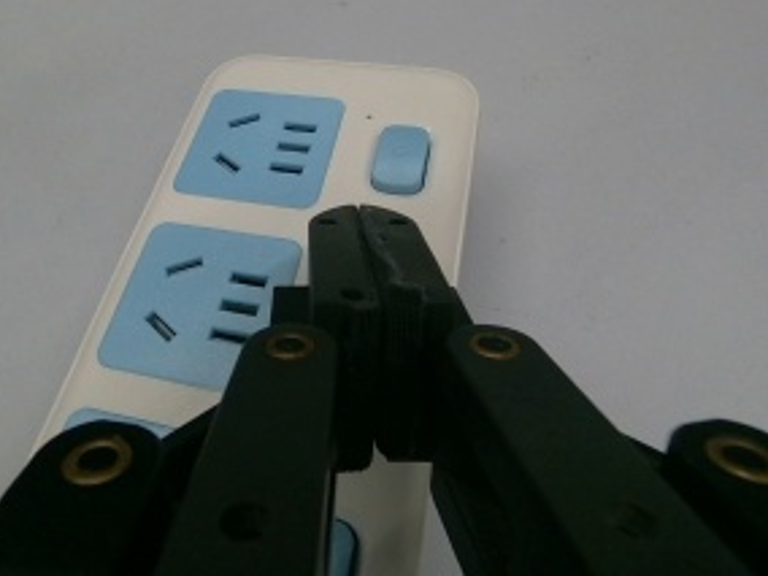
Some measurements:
Q1. How do I get the power strip at pixel 315,136 to the location of the blue switch at pixel 406,141? Answer in camera directions: left/right, up/down, forward/back. In inches, please.
A1. 0.8 inches right, then 0.1 inches down, then 0.2 inches back

Q2. Please say whether the blue switch is too wide for gripper fingers that open to 0.9 inches. Write 1 for yes and 0 for no.
A2. 0

